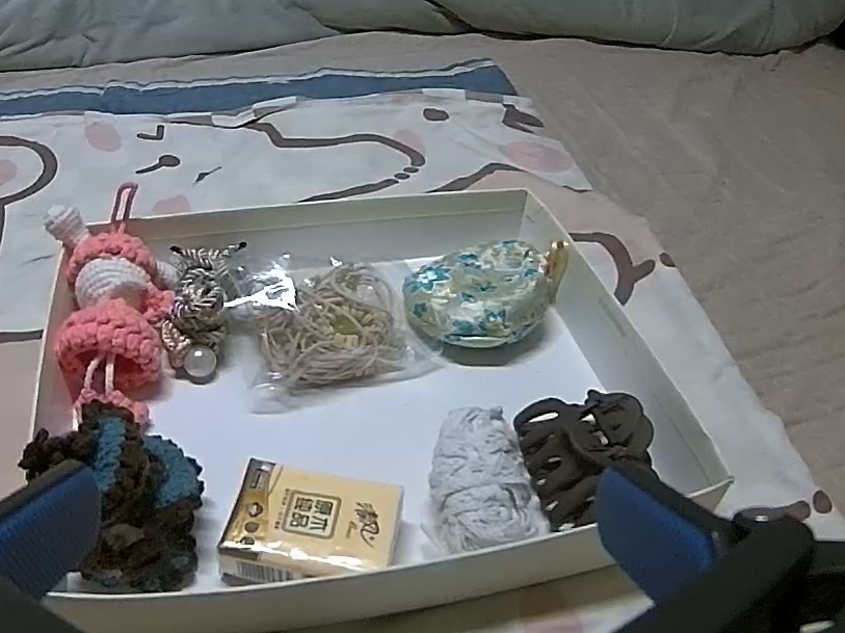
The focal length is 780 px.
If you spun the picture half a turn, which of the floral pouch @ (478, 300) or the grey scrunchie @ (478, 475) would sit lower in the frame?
the floral pouch

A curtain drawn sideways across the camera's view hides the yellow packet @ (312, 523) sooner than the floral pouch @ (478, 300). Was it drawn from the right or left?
left

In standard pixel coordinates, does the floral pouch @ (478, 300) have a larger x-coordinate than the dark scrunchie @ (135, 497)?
yes

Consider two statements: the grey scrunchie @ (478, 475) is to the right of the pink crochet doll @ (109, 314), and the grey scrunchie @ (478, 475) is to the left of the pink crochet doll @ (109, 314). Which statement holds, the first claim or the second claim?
the first claim

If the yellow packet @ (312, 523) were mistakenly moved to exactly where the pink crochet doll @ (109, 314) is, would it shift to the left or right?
left

